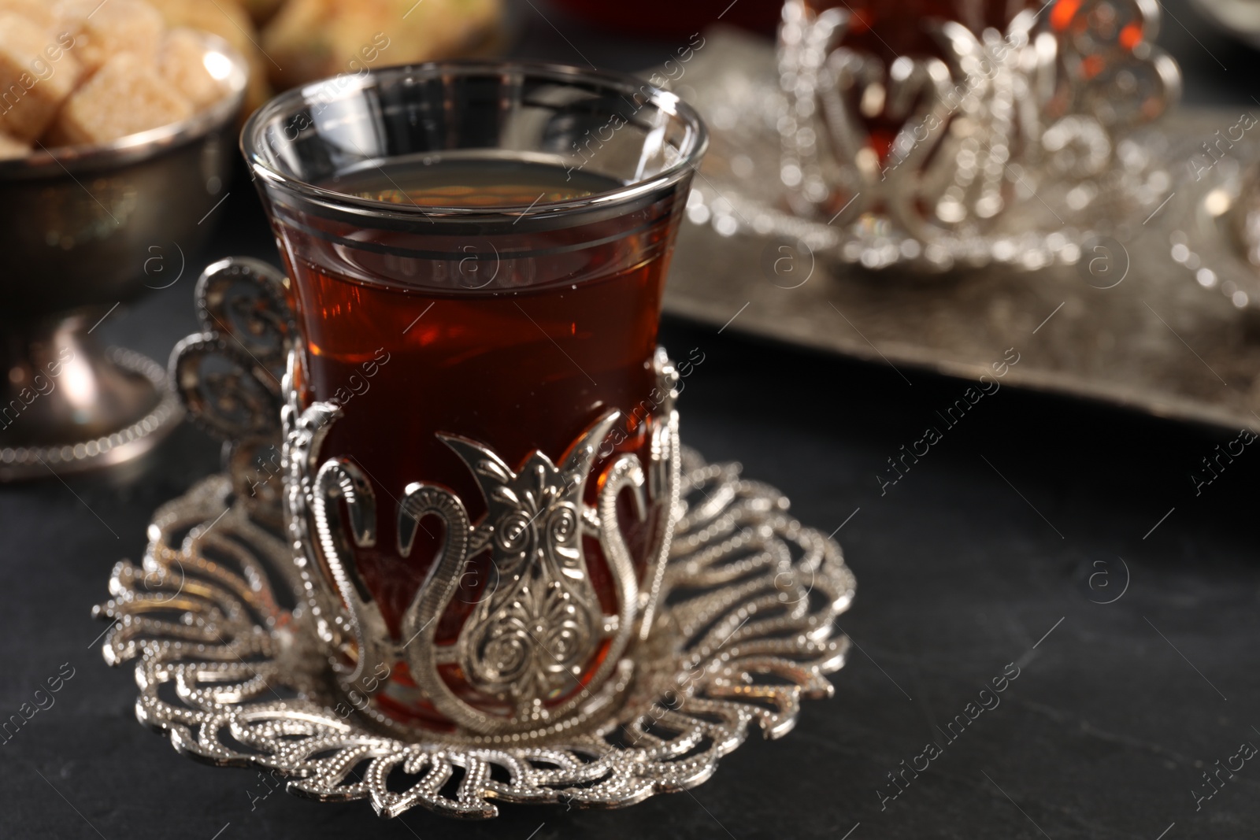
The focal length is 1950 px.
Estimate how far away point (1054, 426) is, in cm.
37.4
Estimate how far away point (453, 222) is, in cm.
24.3
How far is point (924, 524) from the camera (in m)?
0.345
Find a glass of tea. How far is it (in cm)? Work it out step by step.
Position in the image: (479, 379)
Endpoints: (474, 67), (489, 742)
Apparent span = √((489 - 474)² + (742 - 67)²) = 675 px
True span ≈ 9.3 cm
Depth = focal length · true span / apparent span = 1950 · 9.3 / 675 = 26.9 cm
